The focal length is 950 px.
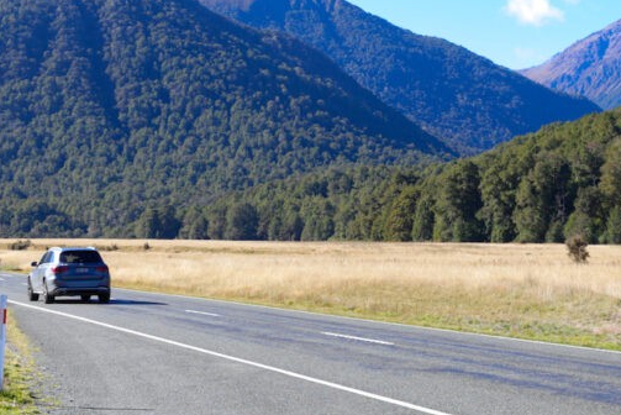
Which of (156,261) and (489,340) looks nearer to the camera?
(489,340)

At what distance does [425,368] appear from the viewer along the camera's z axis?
1534cm

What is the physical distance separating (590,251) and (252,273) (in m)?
34.8

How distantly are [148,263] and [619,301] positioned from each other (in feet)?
125

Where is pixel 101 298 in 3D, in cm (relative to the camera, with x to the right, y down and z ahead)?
(-715, 307, 3324)

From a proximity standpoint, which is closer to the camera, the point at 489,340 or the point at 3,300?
the point at 3,300

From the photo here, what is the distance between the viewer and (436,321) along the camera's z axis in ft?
89.0

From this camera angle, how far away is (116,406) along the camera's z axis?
12.3 meters

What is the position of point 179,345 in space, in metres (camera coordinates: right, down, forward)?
(-2.56, 2.67, 19.01)

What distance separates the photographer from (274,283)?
39734mm

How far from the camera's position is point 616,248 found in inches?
2969

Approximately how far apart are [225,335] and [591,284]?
1504 centimetres

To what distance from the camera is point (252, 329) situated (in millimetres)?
22682

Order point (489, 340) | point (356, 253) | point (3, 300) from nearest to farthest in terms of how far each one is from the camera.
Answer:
point (3, 300) → point (489, 340) → point (356, 253)

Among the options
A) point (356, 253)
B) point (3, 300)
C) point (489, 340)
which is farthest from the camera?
point (356, 253)

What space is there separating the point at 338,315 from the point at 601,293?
818cm

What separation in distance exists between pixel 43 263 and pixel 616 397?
84.0ft

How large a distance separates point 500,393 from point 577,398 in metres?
1.00

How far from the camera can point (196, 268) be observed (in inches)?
1999

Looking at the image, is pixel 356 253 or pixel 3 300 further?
pixel 356 253

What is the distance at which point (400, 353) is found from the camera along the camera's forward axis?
17.5m

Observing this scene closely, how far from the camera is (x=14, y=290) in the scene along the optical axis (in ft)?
134

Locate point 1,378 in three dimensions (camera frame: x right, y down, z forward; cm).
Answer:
(-420, 231, 1333)
